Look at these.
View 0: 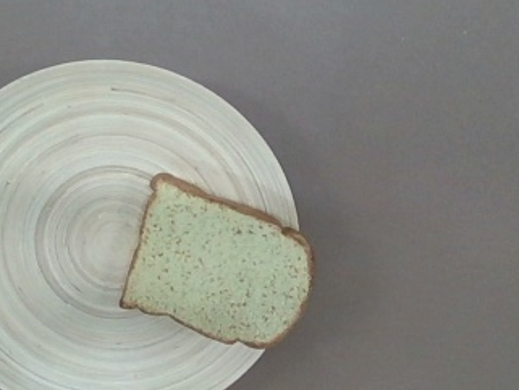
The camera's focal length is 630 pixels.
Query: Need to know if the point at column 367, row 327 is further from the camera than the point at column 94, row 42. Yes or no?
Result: Yes.
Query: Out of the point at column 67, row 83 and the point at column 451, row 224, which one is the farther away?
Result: The point at column 451, row 224, it's more distant.
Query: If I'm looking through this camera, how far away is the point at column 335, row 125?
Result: Roughly 52.1 cm from the viewpoint.
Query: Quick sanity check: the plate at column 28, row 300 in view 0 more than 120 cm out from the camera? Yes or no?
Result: No.
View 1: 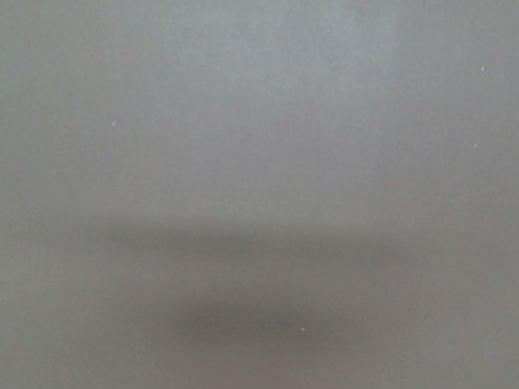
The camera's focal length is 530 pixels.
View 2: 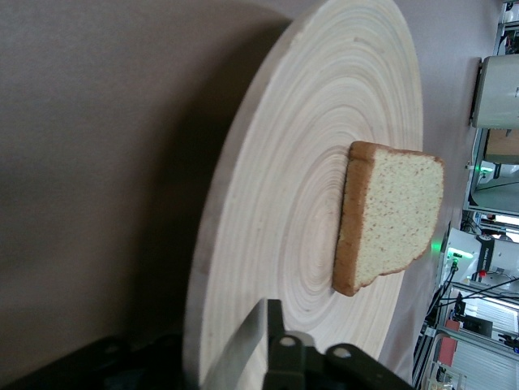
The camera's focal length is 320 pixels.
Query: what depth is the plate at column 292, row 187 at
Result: Around 16.0 cm.
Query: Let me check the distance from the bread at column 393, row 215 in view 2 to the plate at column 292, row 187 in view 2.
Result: 12.5 cm or so.
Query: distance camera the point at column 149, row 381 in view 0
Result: About 52.2 cm from the camera.
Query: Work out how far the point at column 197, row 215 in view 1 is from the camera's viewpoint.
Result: Maybe 54.9 cm.
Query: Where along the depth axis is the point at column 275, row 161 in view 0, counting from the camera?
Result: Its depth is about 47.9 cm.
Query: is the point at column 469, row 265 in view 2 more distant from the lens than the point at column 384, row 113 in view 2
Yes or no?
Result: Yes.
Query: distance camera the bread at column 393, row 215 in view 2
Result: 24.7 cm from the camera.
